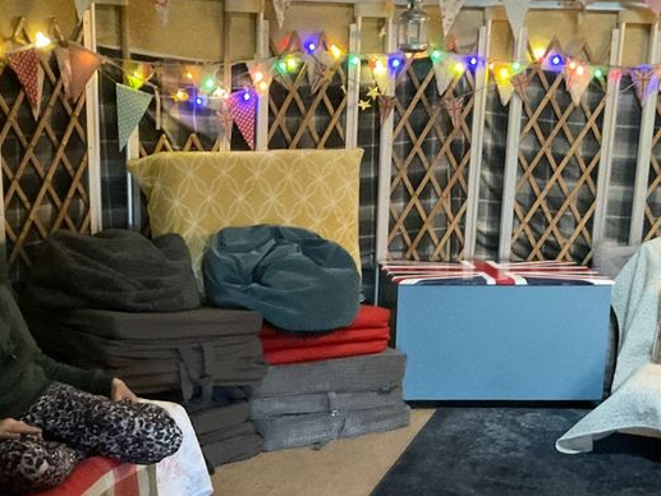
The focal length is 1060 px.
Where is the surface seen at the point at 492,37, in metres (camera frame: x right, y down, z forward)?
(0.66, -0.86, 4.43)

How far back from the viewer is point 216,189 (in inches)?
152

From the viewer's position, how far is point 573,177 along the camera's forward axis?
4.54 m

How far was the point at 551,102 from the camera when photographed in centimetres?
448

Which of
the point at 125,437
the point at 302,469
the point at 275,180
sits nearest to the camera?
the point at 125,437

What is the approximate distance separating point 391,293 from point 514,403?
0.64 m

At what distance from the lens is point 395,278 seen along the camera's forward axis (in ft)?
13.5

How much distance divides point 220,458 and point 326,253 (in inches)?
34.4

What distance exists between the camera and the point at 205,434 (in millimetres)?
3326

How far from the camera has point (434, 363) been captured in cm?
402

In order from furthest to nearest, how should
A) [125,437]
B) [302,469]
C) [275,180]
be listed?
[275,180] > [302,469] > [125,437]

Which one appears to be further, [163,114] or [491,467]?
[163,114]

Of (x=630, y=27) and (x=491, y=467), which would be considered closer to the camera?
(x=491, y=467)

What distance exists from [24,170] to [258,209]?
0.86m

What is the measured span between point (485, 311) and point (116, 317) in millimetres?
1447

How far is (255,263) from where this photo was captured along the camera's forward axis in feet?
12.1

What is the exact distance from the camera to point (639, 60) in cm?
447

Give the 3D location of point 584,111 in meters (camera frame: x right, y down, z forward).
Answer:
(1.06, -0.56, 4.50)

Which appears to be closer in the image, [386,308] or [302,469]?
[302,469]

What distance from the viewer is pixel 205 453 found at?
331cm

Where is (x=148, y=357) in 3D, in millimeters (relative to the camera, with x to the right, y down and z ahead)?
(-562, 338, 3233)

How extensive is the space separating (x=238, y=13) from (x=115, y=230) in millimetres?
1128

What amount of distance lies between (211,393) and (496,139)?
6.04 feet
